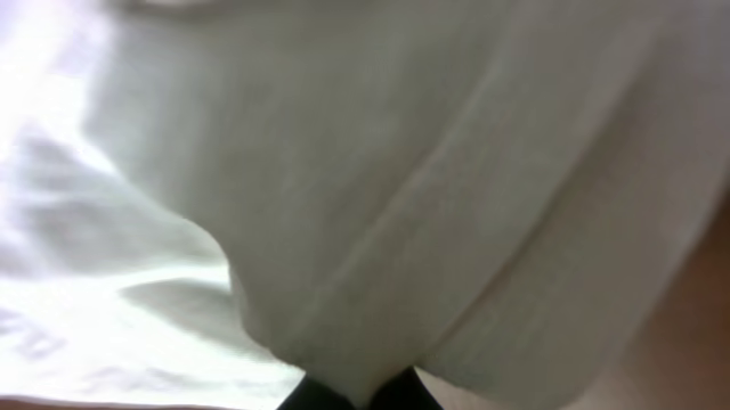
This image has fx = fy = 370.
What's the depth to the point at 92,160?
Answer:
0.111 m.
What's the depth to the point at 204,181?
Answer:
0.107 m.
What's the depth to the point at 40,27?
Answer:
0.097 m.
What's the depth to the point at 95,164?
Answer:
0.112 m.
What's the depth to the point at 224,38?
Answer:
0.092 m.
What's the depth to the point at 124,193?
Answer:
0.115 m.
